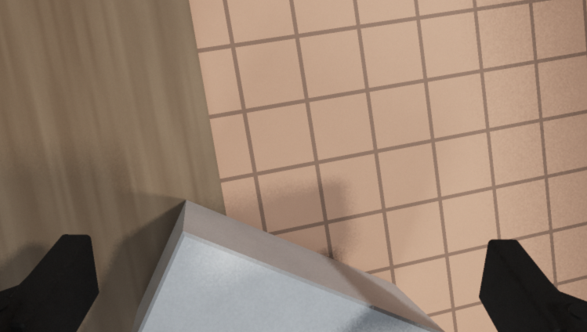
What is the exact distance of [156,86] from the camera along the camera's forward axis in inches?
6.02

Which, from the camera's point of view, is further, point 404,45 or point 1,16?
point 404,45

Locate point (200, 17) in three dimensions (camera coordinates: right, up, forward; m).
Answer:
(-0.028, 0.045, 0.154)

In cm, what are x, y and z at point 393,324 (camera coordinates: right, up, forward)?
(2.6, -4.1, 13.3)

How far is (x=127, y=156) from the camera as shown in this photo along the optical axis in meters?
0.154

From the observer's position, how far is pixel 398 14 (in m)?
0.165

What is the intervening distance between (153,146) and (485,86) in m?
0.111

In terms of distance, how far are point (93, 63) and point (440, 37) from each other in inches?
4.29

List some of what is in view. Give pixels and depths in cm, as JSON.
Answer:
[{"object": "block", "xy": [267, 295], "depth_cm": 12.6}]

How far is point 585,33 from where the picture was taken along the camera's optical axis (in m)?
0.178

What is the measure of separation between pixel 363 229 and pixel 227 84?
6.5 centimetres

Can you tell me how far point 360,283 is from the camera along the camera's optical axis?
5.95 inches

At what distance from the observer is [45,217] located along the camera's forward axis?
0.499ft

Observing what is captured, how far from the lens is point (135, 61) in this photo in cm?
15.1

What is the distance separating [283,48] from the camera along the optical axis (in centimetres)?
15.9

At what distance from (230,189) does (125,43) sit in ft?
0.177
